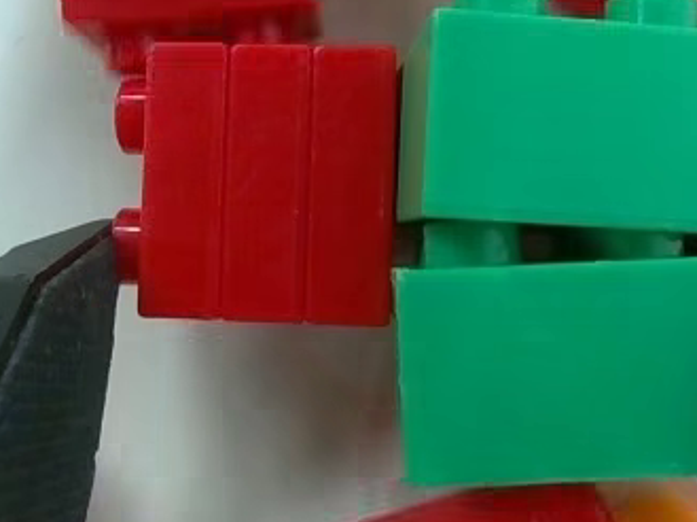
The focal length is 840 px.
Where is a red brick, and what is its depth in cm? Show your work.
Position in the image: (263, 185)
Endpoints: (261, 319), (271, 45)
Size in pixels = sqrt((271 - 261)**2 + (319 - 45)**2) = 274 px
Real size ~ 3.0 cm
Depth = focal length * real size / size in pixels = 840 * 3.0 / 274 = 9.2 cm
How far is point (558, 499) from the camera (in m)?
0.09
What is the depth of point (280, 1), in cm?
9.9
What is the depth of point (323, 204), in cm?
8.9
